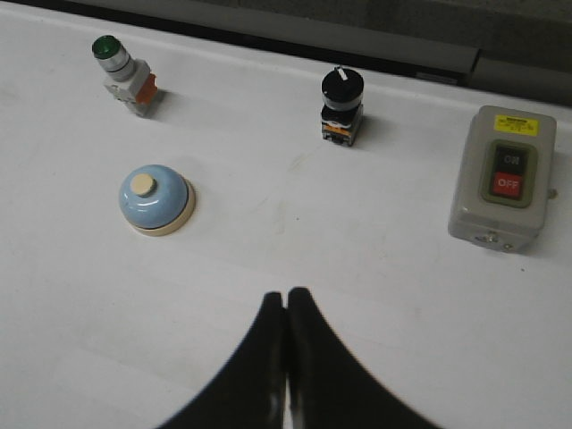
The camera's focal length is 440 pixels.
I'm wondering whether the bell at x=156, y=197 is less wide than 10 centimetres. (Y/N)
Y
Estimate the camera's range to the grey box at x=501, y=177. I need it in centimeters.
32.2 centimetres
